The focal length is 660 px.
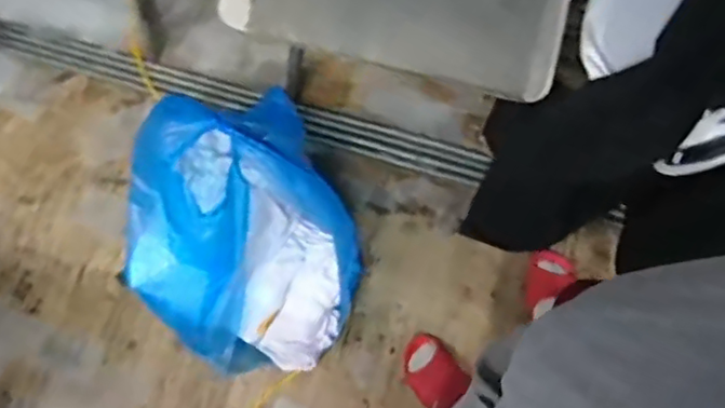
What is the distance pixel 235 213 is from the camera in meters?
1.197

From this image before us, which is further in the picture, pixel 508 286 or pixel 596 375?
pixel 508 286

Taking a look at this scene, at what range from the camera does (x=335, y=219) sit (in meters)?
1.220

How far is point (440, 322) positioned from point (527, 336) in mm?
987

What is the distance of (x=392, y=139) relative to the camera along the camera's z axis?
1585 millimetres

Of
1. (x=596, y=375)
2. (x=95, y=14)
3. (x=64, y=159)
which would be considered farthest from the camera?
(x=95, y=14)

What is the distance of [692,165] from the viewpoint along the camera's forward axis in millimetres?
807

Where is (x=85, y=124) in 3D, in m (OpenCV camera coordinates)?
(-0.672, -0.193, 1.589)

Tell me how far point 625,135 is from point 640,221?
195 mm

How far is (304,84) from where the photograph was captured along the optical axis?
1.528m

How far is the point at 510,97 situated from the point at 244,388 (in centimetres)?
96.1

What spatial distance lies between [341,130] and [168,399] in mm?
723

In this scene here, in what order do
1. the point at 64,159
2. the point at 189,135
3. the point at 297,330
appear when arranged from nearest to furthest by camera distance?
the point at 189,135
the point at 297,330
the point at 64,159

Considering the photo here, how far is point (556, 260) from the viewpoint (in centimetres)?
148.8

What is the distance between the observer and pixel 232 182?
1174 mm

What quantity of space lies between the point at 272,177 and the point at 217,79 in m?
0.598

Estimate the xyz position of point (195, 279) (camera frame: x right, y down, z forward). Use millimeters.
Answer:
(-335, 150, 1314)

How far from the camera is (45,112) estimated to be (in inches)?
62.71

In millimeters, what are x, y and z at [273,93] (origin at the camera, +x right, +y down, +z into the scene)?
(-177, -222, 1312)

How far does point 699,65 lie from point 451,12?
333 mm

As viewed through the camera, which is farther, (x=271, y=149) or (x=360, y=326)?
(x=360, y=326)

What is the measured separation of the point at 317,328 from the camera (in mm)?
1428
